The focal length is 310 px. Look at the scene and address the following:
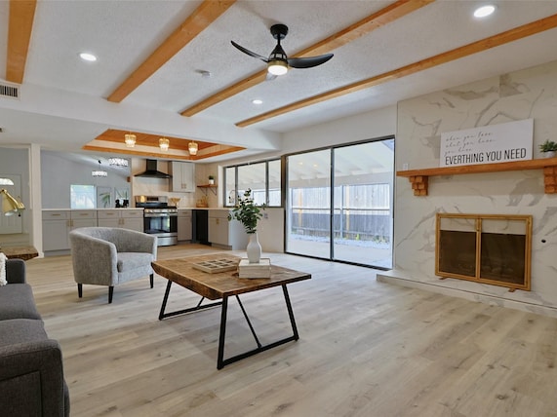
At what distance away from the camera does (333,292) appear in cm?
369

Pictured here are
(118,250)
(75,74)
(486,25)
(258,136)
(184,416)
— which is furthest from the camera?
(258,136)

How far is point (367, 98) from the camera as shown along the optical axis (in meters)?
4.20

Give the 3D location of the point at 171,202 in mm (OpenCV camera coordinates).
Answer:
(-2882, -170, 8278)

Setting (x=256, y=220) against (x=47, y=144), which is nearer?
(x=256, y=220)

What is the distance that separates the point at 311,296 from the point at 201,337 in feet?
4.81

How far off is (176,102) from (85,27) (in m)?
1.82

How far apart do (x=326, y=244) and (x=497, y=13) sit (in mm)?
4621

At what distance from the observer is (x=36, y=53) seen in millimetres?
2850

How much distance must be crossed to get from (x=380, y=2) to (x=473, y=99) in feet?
7.12

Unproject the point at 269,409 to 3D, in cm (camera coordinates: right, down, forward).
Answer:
(-5, 107, 163)

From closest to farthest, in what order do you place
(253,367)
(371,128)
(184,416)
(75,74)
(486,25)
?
(184,416) < (253,367) < (486,25) < (75,74) < (371,128)

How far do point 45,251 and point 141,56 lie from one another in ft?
16.6

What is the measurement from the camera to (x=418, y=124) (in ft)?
13.6

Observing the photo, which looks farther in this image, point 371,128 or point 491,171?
point 371,128

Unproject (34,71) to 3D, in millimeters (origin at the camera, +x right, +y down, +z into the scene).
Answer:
(-2550, -1433, 3225)

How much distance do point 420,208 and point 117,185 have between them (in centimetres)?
1092

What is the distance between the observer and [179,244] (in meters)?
8.10

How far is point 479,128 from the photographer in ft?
11.8

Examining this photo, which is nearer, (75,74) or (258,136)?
(75,74)

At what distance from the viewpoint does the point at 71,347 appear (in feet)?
7.61

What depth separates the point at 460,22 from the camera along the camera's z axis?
2.40m

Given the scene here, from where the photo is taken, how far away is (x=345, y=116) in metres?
5.12
